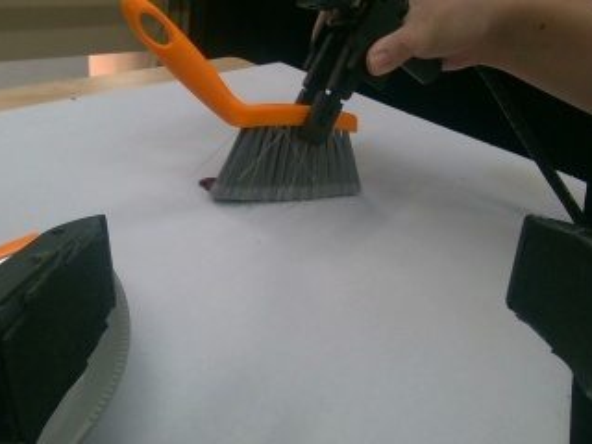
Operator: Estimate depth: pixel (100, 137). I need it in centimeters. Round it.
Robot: 37 centimeters
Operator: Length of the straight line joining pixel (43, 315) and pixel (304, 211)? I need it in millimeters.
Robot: 288 millimeters
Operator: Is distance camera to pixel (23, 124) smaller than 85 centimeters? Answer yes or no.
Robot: yes
